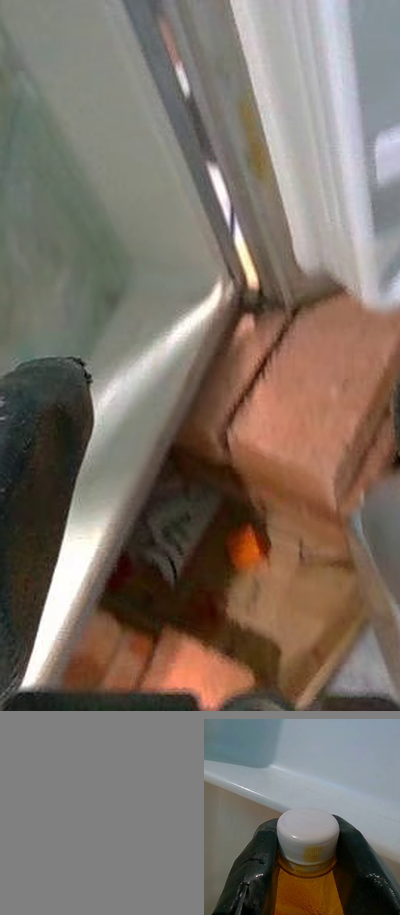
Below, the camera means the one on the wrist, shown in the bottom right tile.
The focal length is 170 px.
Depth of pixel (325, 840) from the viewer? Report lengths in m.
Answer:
Approx. 0.068 metres.
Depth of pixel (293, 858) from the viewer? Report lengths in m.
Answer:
Approx. 0.070 metres.
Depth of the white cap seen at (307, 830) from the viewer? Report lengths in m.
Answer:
Approx. 0.071 metres.
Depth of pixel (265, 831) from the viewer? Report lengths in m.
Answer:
Approx. 0.073 metres.
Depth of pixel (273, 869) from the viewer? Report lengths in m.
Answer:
Approx. 0.062 metres.
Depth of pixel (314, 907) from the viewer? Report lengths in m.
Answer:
Approx. 0.087 metres.
